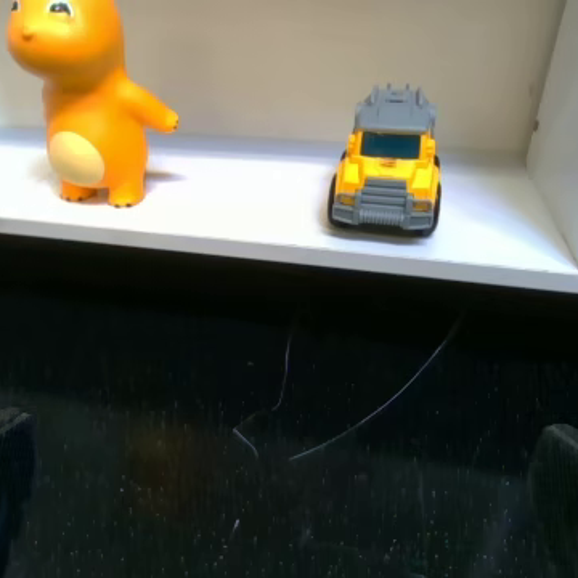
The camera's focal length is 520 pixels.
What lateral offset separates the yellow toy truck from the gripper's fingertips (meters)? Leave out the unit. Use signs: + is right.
0.057
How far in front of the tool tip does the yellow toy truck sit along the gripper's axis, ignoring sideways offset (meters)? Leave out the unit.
0.208
